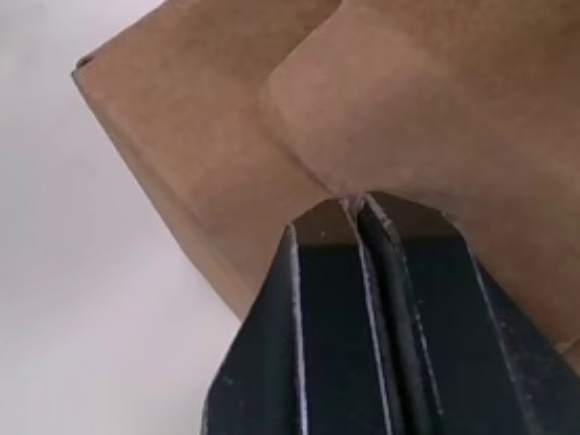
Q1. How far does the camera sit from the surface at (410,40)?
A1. The surface at (410,40) sits about 4.6 inches away.

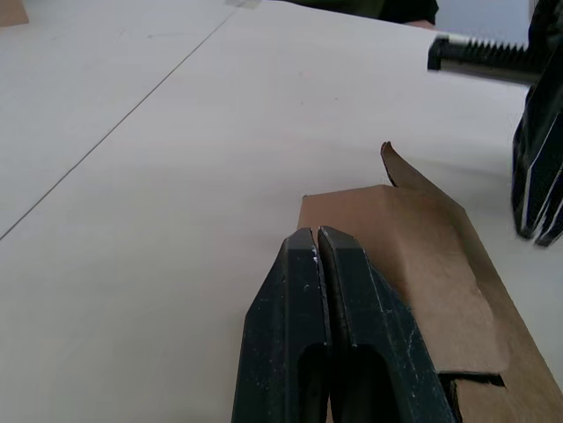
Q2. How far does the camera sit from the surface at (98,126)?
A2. The surface at (98,126) sits about 10.6 inches away.

